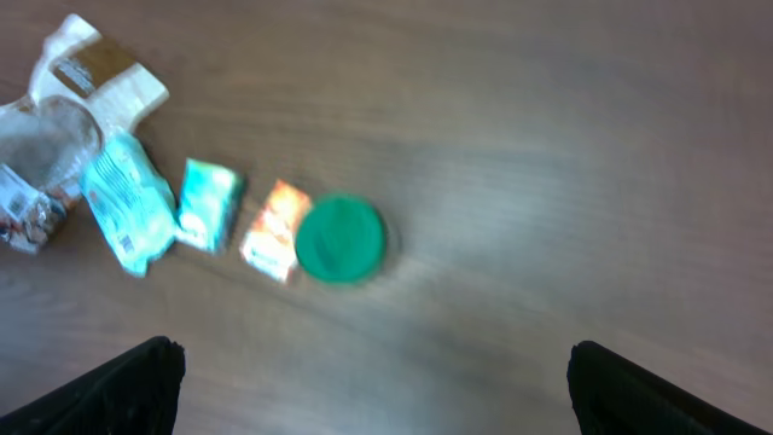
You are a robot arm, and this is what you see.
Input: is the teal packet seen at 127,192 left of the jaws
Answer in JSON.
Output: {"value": true}
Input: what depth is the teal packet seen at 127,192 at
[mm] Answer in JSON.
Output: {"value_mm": 376}
